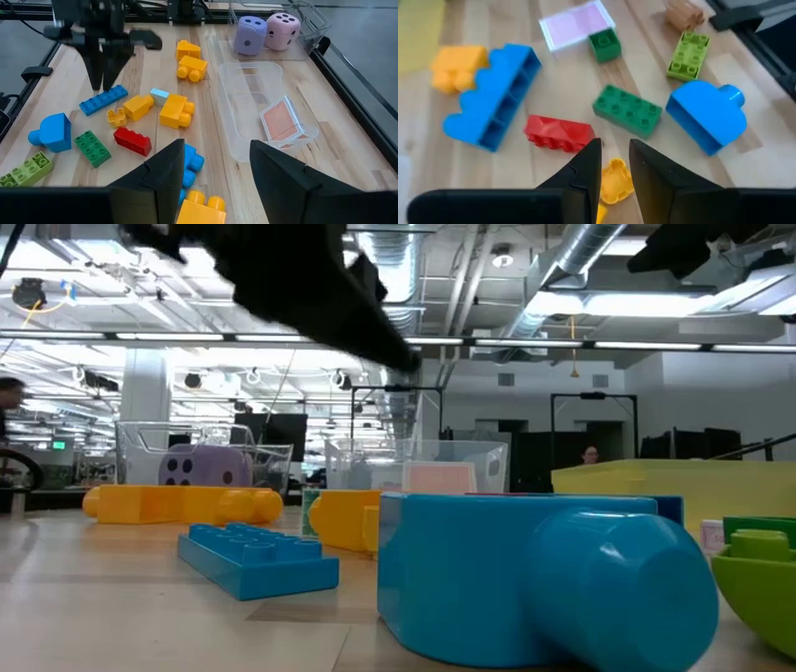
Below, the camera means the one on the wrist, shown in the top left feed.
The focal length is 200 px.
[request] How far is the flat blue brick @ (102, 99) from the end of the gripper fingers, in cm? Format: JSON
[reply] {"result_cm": 38.8}
